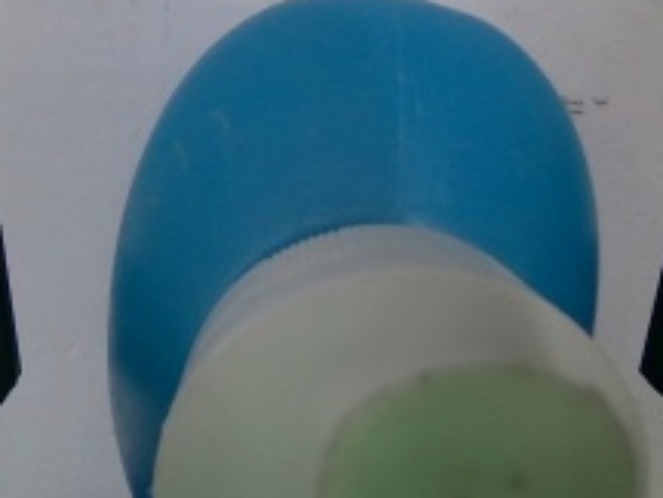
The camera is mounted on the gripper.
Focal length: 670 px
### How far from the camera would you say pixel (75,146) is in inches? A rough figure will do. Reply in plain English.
The camera sees pixel (75,146) at a depth of 9 inches.

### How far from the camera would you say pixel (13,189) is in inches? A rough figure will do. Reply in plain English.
The camera sees pixel (13,189) at a depth of 9 inches.

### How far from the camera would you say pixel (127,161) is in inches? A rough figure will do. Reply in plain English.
The camera sees pixel (127,161) at a depth of 9 inches.

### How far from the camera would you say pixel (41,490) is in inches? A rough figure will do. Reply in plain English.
The camera sees pixel (41,490) at a depth of 10 inches.

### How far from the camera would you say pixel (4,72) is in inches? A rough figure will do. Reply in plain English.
The camera sees pixel (4,72) at a depth of 8 inches.

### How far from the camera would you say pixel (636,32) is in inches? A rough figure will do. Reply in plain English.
The camera sees pixel (636,32) at a depth of 9 inches.

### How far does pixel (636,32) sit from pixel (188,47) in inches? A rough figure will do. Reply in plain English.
Measured point to point, pixel (188,47) and pixel (636,32) are 6 inches apart.

